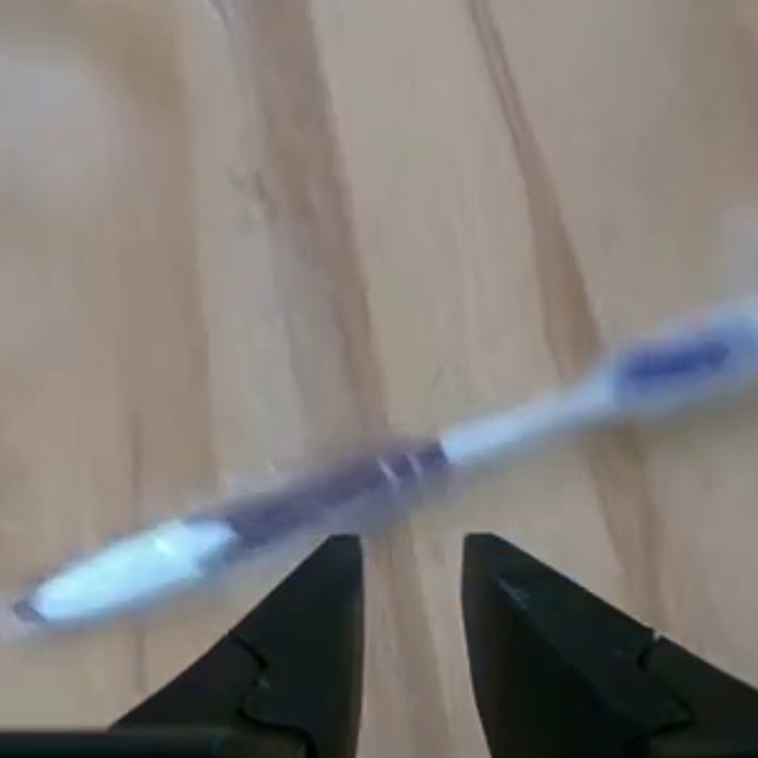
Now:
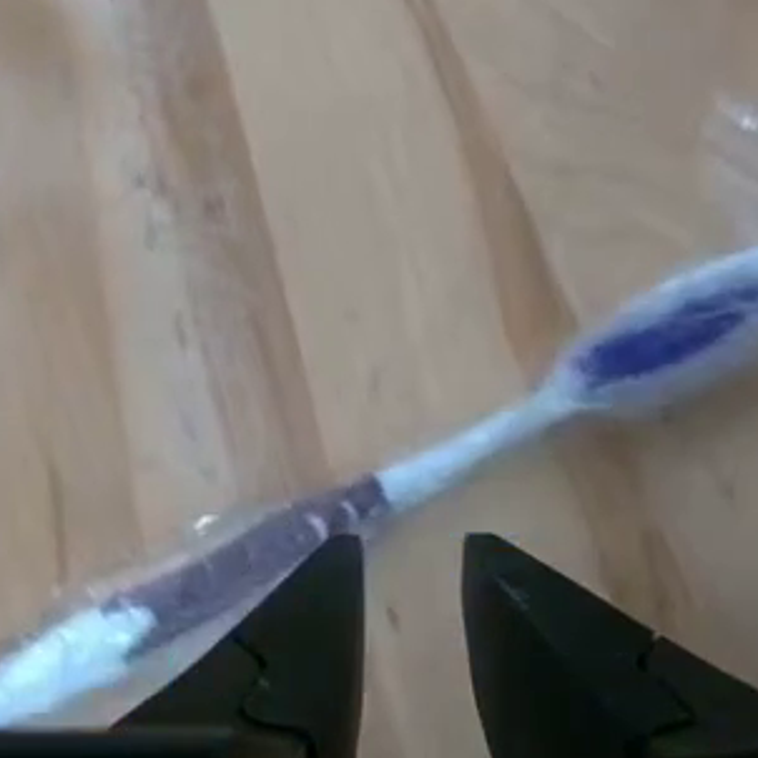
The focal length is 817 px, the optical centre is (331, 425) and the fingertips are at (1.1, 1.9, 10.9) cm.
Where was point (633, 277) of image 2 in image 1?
[653, 313]
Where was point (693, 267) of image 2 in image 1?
[699, 312]
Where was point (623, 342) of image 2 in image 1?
[646, 362]
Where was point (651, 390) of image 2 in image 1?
[662, 401]
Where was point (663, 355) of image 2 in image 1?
[675, 376]
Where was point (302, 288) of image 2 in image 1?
[380, 289]
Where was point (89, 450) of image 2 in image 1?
[171, 398]
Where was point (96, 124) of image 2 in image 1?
[200, 128]
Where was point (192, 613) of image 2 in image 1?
[268, 532]
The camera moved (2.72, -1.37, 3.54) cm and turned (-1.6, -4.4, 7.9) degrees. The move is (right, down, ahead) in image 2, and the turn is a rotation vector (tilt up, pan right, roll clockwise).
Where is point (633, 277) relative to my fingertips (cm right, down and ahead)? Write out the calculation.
In image 1: (653, 313)
Lens distortion: small
Corrected for the turn = (653, 313) rotated by (1.6, 4.4, -7.9) degrees = (708, 236)
Shift in x = 708 - 633 = 75 px
Pixels from centre = 708 - 331 = 377 px
Depth = (focal length · move right - pixels from centre · move ahead) / shift = (817 · 2.72 - 377 · 3.54) / 75 = (2222.24 - 1334.58) / 75 = 887.66 / 75 = 11.8 cm
Right of the camera = (x - centre x) · depth / focal length = (633 - 331) · 11.8 / 817 = 4.4 cm
Down from the camera = (y - centre y) · depth / focal length = (277 - 425) · 11.8 / 817 = -2.1 cm
From the fingertips = (right, down, depth) - fingertips = (4.4, -2.1, 11.8) - (1.1, 1.9, 10.9) = (3.3, -4.0, 0.9) cm
Between the fingers? no
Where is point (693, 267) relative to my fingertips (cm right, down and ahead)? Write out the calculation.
In image 1: (699, 312)
Lens distortion: small
Corrected for the turn = (699, 312) rotated by (1.6, 4.4, -7.9) degrees = (758, 228)
Shift in x = 758 - 693 = 65 px
Pixels from centre = 758 - 331 = 427 px
Depth = (focal length · move right - pixels from centre · move ahead) / shift = (817 · 2.72 - 427 · 3.54) / 65 = (2222.24 - 1511.58) / 65 = 710.66 / 65 = 10.9 cm
Right of the camera = (x - centre x) · depth / focal length = (693 - 331) · 10.9 / 817 = 4.8 cm
Down from the camera = (y - centre y) · depth / focal length = (267 - 425) · 10.9 / 817 = -2.1 cm
From the fingertips = (right, down, depth) - fingertips = (4.8, -2.1, 10.9) - (1.1, 1.9, 10.9) = (3.7, -4.0, 0.0) cm
Between the fingers? no
